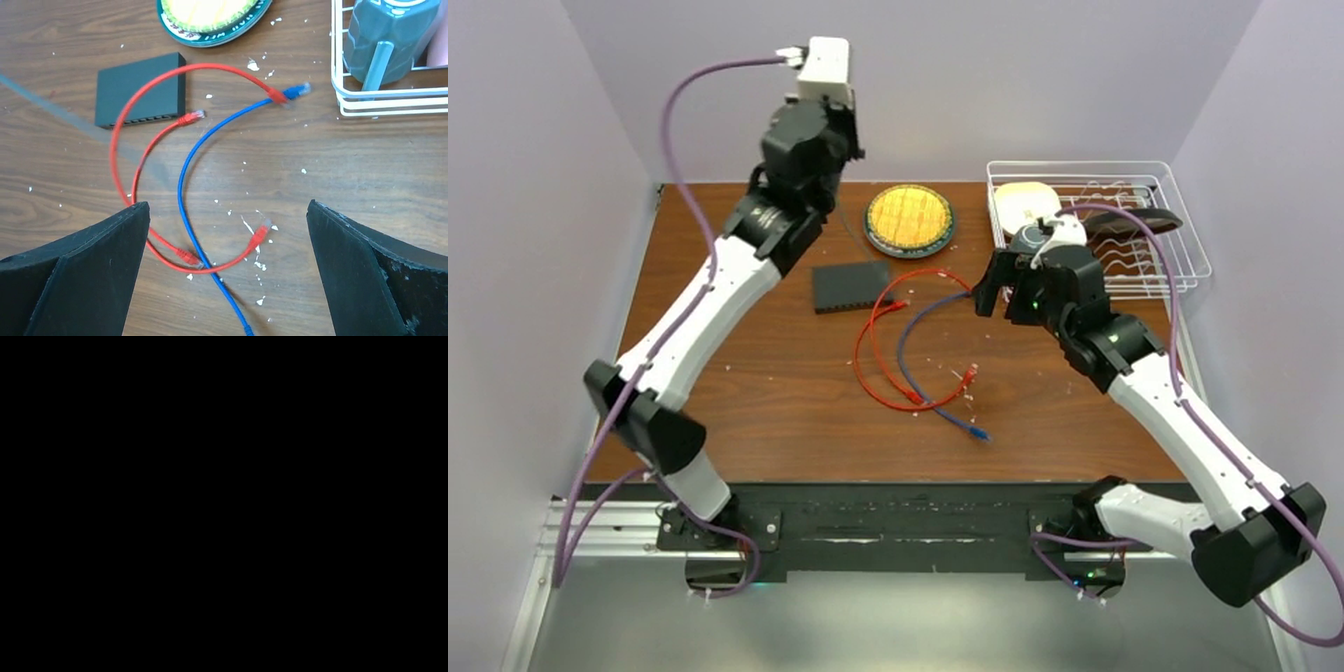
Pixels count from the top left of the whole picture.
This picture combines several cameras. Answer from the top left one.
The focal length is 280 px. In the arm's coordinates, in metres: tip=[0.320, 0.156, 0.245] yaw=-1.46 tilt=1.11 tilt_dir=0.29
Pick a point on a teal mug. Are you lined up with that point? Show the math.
Teal mug: at (382, 42)
Going straight down, the gripper lands at: (287, 219)
Gap right in the picture ≈ 0.109 m
Gap up in the picture ≈ 0.157 m
Picture right, in the arm's axes = (cos(yaw), sin(yaw)) = (cos(-1.46), sin(-1.46)) = (0.111, -0.994)
Picture up, in the arm's axes = (-sin(yaw), cos(yaw)) = (0.994, 0.111)
Move = gap right × picture right + gap up × picture up = 0.109 × (0.111, -0.994) + 0.157 × (0.994, 0.111) = (0.168, -0.091) m
Goal = tip + move = (0.320, 0.156) + (0.168, -0.091) = (0.488, 0.065) m
Distance to move = √(0.168² + (-0.091)²) = 0.191 m
Lined up (within 0.02 m)? 0.191 ≥ 0.02, so no
